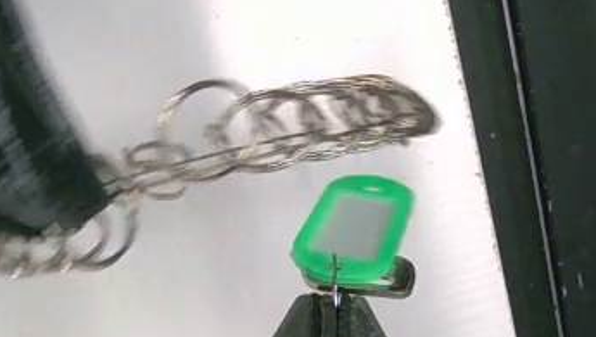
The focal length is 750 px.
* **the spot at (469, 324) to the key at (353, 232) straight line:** 23 cm
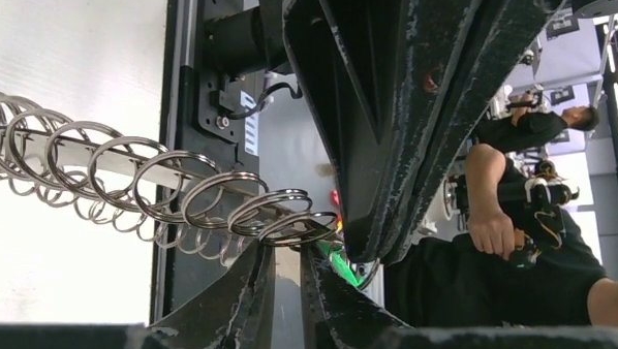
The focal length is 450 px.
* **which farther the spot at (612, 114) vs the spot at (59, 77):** the spot at (612, 114)
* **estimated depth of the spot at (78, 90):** 33 cm
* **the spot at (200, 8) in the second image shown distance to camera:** 47 cm
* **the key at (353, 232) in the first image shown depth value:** 17 cm
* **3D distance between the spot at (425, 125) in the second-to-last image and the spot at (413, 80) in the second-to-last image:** 2 cm
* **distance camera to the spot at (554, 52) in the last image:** 378 cm
